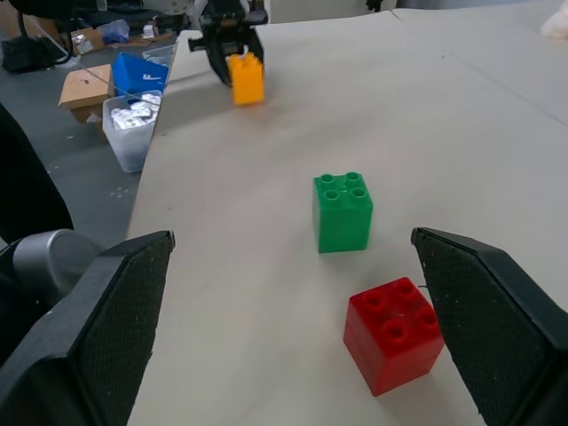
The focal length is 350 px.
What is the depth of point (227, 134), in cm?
34.8
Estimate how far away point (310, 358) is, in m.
0.170
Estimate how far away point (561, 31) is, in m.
0.516
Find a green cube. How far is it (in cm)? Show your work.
Position in the image: (343, 210)
Edges: (340, 175), (347, 250)
Size in pixels = √((347 − 340)² + (250 − 175)²) = 75 px
Real size ≈ 4.7 cm
Distance from the camera = focal length × real size ÷ size in pixels = 350 × 4.7 ÷ 75 = 21.9 cm
